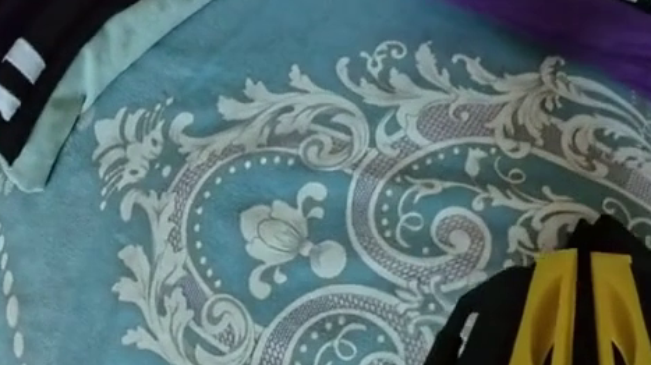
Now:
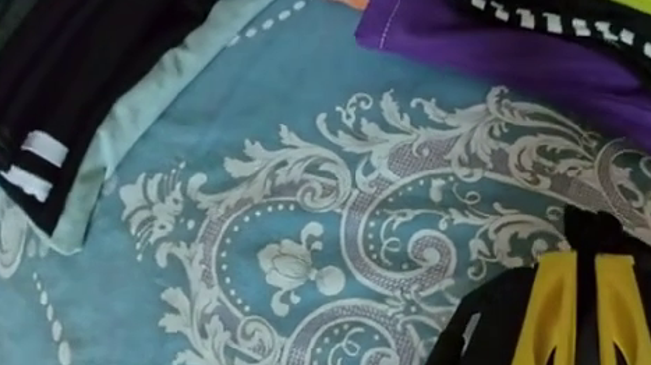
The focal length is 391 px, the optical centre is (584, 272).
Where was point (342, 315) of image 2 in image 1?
[338, 305]
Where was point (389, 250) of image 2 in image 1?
[407, 227]
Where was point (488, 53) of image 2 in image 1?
[548, 13]
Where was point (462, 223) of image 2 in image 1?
[501, 205]
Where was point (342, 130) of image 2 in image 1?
[365, 78]
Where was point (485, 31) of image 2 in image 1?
out of view
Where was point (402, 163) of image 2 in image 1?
[434, 126]
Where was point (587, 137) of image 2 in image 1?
[648, 126]
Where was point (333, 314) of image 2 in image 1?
[327, 302]
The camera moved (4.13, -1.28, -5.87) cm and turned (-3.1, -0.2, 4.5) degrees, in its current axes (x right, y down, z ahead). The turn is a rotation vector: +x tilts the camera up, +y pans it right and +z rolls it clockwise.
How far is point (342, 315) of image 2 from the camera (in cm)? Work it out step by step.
Match in image 1: (338, 305)
Lens distortion: too large to triangulate
Estimated depth: about 25.3 cm
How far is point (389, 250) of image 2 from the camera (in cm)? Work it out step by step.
Match in image 1: (407, 227)
Lens distortion: too large to triangulate
Estimated depth: about 27.5 cm
